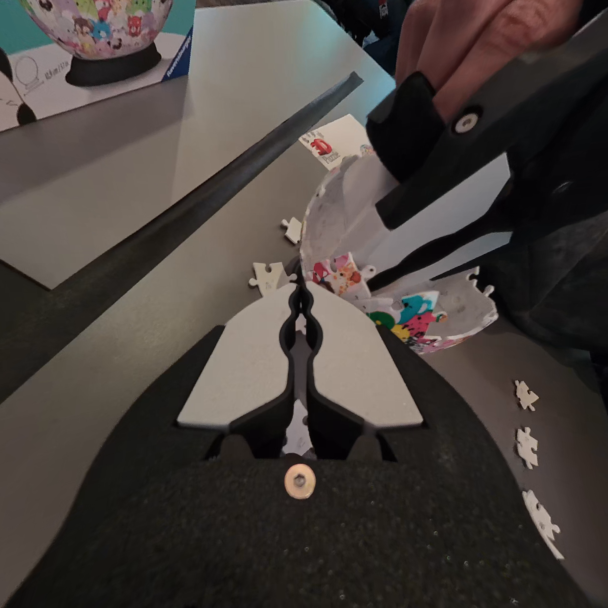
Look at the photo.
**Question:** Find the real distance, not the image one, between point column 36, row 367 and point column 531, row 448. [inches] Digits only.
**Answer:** 15.5

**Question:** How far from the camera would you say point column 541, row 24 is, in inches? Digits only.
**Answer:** 3.0

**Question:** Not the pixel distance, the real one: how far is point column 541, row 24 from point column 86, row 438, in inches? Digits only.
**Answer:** 8.8

